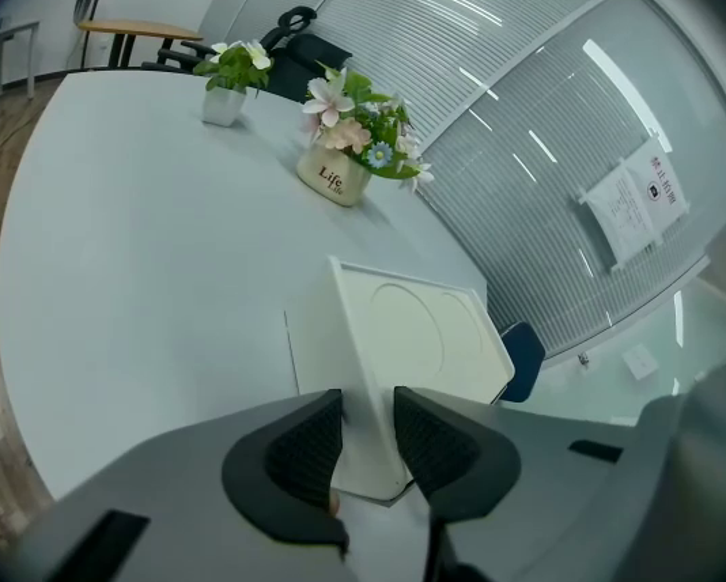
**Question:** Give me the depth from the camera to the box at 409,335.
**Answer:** Maybe 15.0 cm.

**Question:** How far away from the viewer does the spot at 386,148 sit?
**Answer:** Around 24.2 cm.

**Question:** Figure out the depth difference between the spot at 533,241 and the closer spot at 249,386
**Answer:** The gap is 52.5 cm.

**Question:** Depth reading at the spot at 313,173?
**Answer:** It's 29.6 cm away.

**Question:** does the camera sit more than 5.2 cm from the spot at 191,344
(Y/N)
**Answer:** Y.

